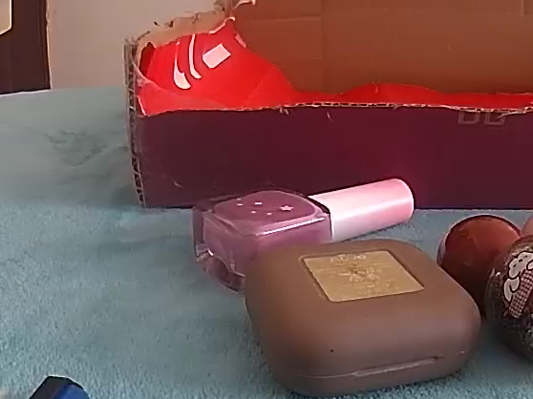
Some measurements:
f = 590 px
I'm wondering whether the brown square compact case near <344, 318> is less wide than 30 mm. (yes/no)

no

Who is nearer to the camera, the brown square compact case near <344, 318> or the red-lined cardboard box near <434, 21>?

The brown square compact case is nearer.

